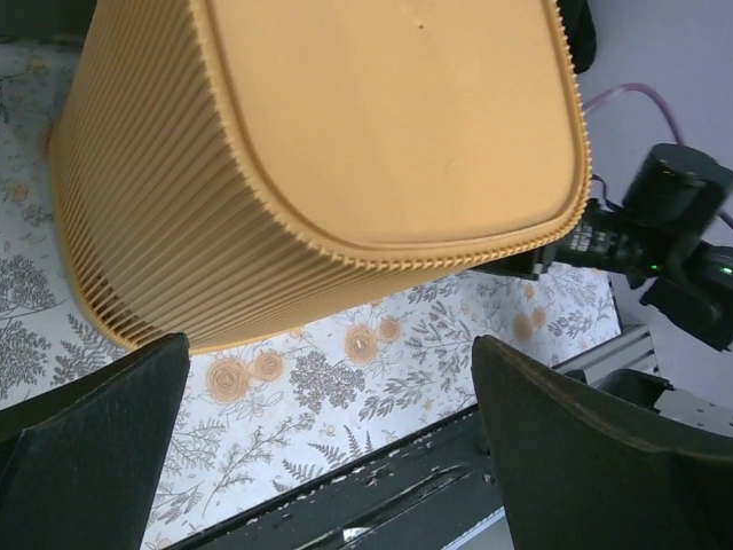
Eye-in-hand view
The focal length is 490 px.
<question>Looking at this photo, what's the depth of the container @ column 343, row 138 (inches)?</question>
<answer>6.6 in</answer>
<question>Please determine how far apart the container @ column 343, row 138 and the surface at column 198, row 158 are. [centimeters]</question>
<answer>5.0 cm</answer>
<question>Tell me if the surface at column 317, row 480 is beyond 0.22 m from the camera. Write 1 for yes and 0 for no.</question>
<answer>1</answer>
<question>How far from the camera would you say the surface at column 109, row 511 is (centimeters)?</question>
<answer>9.5 cm</answer>
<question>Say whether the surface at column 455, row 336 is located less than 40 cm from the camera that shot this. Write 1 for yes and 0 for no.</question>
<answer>0</answer>
